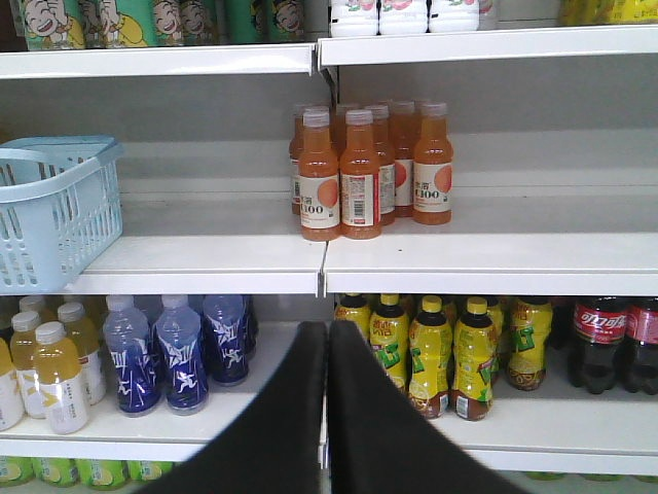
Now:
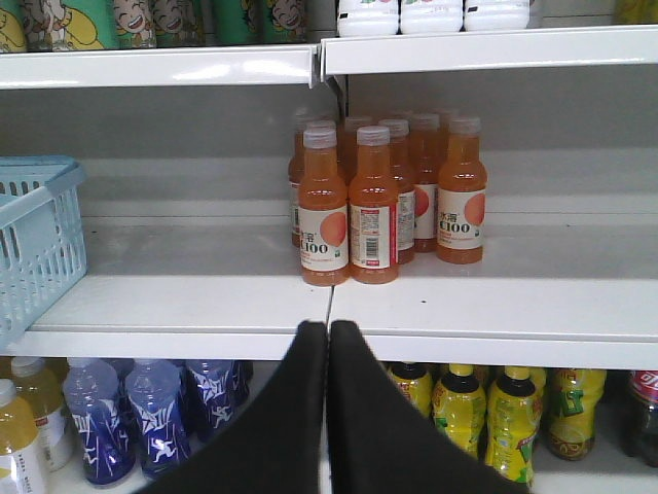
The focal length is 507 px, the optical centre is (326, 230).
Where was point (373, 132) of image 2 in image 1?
[359, 113]
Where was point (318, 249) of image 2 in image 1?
[315, 210]
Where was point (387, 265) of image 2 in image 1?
[371, 223]
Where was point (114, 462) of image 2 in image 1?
[144, 393]
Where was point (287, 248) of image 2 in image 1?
[288, 216]
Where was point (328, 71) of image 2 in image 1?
[323, 63]
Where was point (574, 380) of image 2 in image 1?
[526, 320]
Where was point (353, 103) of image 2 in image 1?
[343, 94]
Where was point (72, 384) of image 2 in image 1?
[111, 325]
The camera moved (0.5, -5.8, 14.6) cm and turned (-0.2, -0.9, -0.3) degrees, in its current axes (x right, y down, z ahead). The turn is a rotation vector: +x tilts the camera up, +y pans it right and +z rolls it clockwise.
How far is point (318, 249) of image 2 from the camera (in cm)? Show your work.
Same point in image 1: (315, 210)
Lens distortion: small
Without the rotation = (315, 210) rotated by (0.2, 0.9, 0.3) degrees = (323, 208)
Parallax in y = 208 - 249 = -41 px
Pixels from centre = 208 - 230 = -22 px
Depth = (focal length * move down - pixels from centre * move ahead) / parallax = (507 * (-5.8) - (-22) * 14.6) / (-41) = (-2940.6 - (-321.2)) / (-41) = -2619.4 / (-41) = 63.9 cm
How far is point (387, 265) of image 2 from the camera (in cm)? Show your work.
Same point in image 1: (371, 223)
Lens distortion: small
Without the rotation = (371, 223) rotated by (0.2, 0.9, 0.3) degrees = (379, 221)
Parallax in y = 221 - 265 = -44 px
Pixels from centre = 221 - 230 = -9 px
Depth = (focal length * move down - pixels from centre * move ahead) / parallax = (507 * (-5.8) - (-9) * 14.6) / (-44) = (-2940.6 - (-131.4)) / (-44) = -2809.2 / (-44) = 63.8 cm
